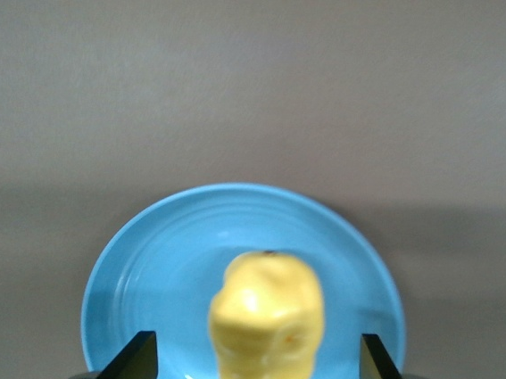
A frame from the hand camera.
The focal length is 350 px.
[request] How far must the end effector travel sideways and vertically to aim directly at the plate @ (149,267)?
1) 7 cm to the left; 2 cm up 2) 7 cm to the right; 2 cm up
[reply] 1
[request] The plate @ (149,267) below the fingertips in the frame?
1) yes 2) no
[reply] 2
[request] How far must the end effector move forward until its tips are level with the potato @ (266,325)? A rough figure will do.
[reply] 1 cm
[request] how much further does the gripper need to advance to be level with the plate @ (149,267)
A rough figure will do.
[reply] 6 cm
